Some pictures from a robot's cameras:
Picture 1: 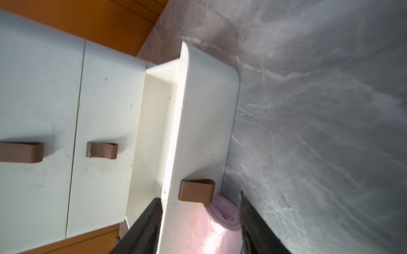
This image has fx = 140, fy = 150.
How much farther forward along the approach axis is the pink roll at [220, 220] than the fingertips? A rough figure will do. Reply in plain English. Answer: It's 0.02 metres.
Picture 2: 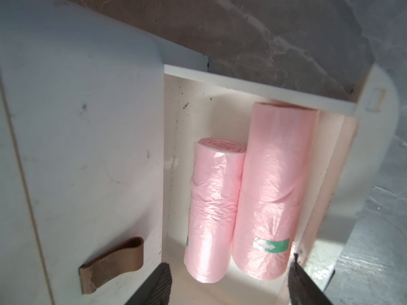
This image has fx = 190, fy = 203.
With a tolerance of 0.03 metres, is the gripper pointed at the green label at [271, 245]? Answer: No.
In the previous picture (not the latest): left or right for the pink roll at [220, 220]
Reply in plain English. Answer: Right!
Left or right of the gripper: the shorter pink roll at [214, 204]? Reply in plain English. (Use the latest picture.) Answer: Left, judging by the image.
